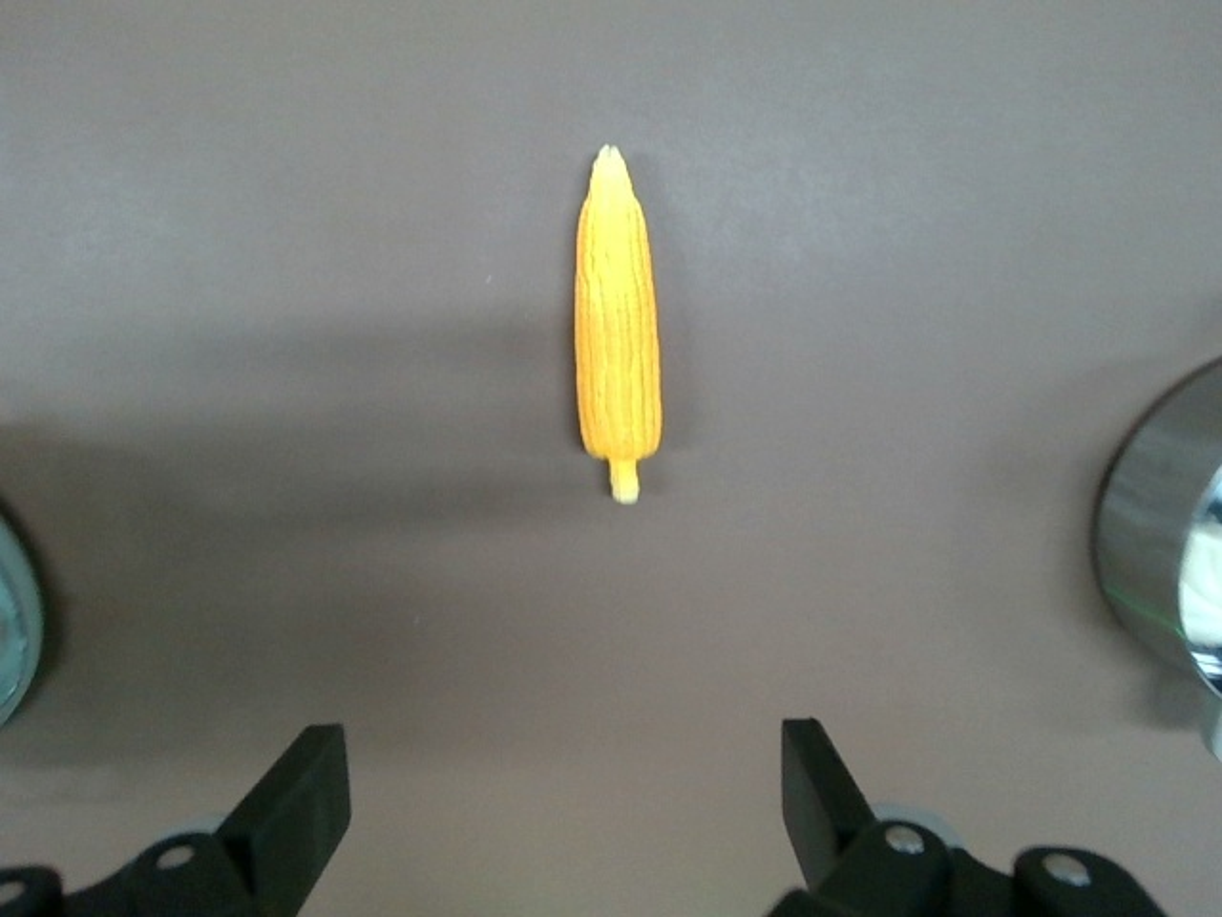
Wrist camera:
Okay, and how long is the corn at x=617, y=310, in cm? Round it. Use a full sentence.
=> Taking its longest dimension, the corn at x=617, y=310 measures about 21 cm.
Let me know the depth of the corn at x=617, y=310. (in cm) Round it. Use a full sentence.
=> Seen from the camera, the corn at x=617, y=310 lies at a depth of 42 cm.
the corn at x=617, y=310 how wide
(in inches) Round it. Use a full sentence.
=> Side to side, the width of the corn at x=617, y=310 is about 2 in.
